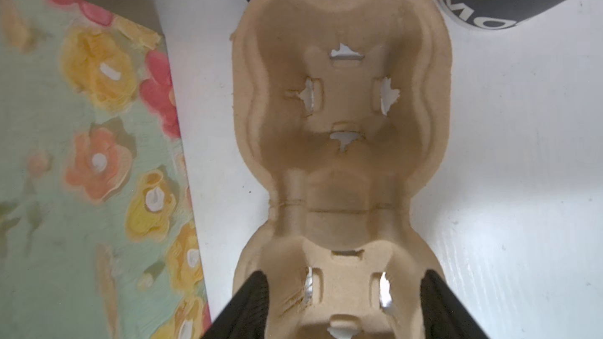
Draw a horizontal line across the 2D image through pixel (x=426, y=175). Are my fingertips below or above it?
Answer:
below
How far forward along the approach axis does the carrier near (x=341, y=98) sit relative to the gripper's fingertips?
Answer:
97 millimeters
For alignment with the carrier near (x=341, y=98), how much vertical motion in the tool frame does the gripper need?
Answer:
up 28 millimeters
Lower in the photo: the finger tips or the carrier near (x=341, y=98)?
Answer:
the finger tips
